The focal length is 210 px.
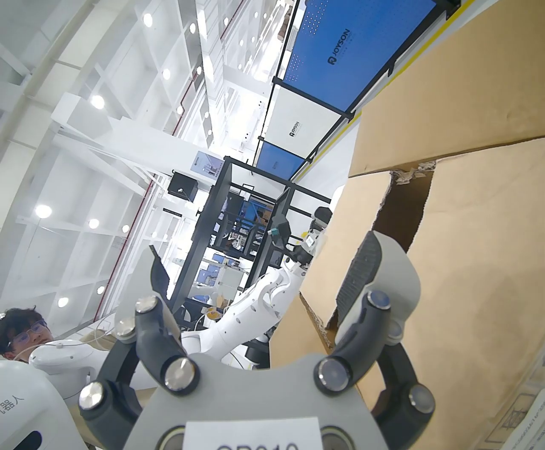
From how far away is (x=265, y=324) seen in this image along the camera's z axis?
1.709 feet

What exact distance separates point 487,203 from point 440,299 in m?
0.072

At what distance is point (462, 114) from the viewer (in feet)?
0.536

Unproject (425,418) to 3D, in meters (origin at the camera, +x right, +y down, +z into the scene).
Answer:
(0.053, 0.061, 0.061)

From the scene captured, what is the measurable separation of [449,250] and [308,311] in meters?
0.236

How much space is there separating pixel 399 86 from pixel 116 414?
388mm

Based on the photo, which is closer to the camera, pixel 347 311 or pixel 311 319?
pixel 347 311

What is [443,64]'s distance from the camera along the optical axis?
187 mm

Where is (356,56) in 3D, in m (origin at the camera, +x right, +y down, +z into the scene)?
(0.938, -1.743, 1.939)

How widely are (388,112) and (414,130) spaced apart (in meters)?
0.073

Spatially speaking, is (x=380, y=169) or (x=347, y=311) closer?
(x=347, y=311)

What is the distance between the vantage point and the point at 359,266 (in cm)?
9.5

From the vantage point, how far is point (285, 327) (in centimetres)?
39.4

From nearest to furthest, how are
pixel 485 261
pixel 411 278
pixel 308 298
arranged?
pixel 411 278 < pixel 485 261 < pixel 308 298

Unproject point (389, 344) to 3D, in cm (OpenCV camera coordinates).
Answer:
(4.9, 4.5, 7.9)

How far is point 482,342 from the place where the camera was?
0.105 meters

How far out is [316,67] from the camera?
86.33 inches

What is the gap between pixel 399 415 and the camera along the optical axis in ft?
0.207

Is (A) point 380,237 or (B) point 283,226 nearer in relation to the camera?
(A) point 380,237

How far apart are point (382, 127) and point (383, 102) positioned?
4.3 cm

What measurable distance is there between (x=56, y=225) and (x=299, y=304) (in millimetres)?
4577

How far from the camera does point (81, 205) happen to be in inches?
147.42

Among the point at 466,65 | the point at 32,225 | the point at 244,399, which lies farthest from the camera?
the point at 32,225
